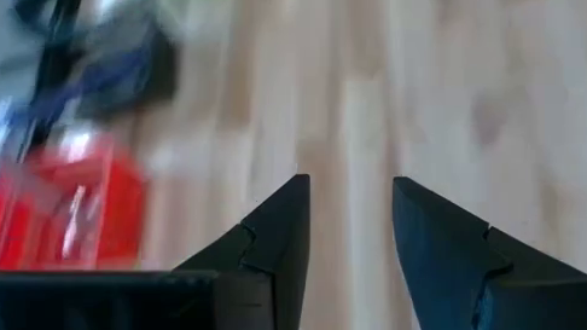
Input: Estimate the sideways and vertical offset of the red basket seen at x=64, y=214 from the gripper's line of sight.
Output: 0.248 m left / 0.140 m down
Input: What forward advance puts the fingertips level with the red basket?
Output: about 0.218 m
